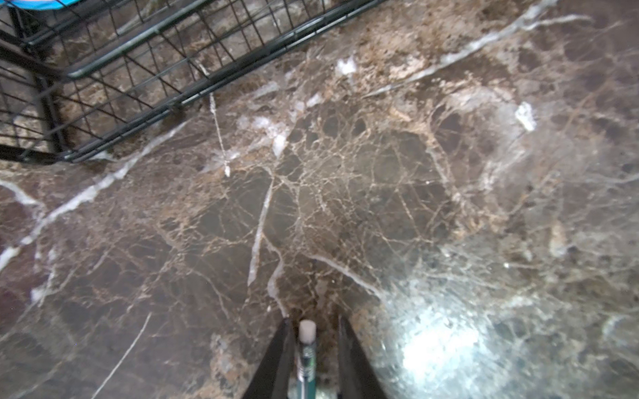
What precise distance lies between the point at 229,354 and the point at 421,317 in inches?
3.36

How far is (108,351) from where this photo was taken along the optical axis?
0.105 m

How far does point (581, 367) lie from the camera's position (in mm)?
92

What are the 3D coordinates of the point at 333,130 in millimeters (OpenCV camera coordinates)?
(6, -29, 102)

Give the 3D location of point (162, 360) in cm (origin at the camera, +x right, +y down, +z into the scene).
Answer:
(-7.2, 7.0, 10.3)

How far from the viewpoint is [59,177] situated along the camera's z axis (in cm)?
11.0

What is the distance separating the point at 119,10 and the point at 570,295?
0.233 m

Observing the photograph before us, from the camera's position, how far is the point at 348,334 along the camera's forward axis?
3.49 inches

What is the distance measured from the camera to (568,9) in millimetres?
98

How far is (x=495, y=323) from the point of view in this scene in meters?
0.094

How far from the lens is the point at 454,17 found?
0.101 m

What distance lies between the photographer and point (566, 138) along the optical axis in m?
0.095

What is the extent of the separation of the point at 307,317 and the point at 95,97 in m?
0.143

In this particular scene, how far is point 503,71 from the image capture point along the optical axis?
0.098 meters

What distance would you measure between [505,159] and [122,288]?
0.180 metres

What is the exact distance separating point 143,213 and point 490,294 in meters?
0.157

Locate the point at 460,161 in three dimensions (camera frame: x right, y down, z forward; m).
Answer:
(0.059, -0.015, 0.098)

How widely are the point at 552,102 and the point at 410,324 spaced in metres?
0.103
